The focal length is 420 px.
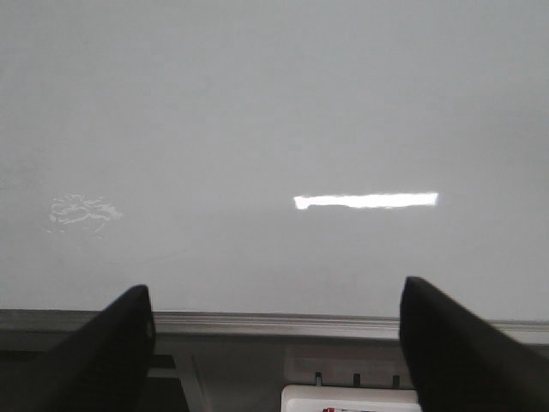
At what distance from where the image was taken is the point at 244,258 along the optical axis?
1.177 ft

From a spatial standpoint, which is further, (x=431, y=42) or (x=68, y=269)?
(x=68, y=269)

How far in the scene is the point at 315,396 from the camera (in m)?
0.445

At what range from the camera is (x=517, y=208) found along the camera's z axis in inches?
13.03

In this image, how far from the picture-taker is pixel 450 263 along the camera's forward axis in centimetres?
33.8

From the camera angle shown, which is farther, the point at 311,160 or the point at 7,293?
the point at 7,293

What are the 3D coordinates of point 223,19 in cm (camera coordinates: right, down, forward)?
(-4.6, -15.1, 36.0)

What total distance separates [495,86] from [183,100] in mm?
255

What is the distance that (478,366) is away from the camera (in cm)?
7.7

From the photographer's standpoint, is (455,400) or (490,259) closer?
(455,400)

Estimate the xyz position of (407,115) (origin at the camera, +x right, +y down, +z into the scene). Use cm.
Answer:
(10.5, -6.6, 34.1)

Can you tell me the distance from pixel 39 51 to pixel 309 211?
11.16 inches

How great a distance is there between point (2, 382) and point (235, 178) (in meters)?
0.292

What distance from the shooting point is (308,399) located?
444 millimetres

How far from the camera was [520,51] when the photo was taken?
0.329 metres

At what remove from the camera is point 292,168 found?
0.354 m

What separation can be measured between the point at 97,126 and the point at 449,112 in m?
0.300

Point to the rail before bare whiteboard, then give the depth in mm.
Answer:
[274, 325], 353 mm
